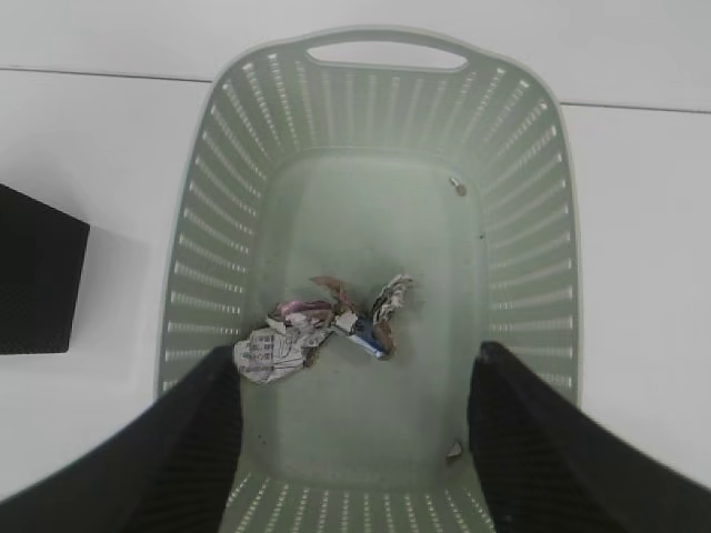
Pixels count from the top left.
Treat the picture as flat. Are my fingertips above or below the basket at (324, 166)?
below
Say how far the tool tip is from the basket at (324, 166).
20.3 centimeters
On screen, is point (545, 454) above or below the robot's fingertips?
below
